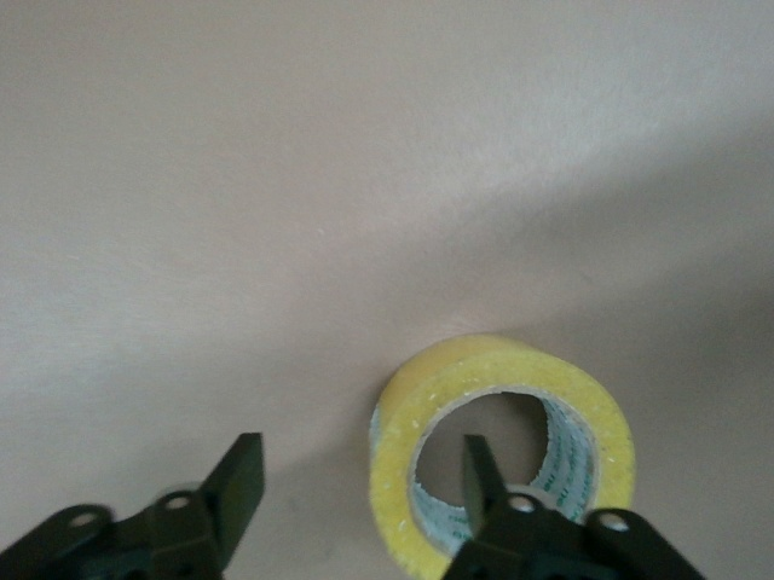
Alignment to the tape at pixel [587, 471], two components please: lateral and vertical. Shift it 3.7 inches right and 0.6 inches down.
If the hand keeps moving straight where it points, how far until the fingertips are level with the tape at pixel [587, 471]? 1.3 inches more.
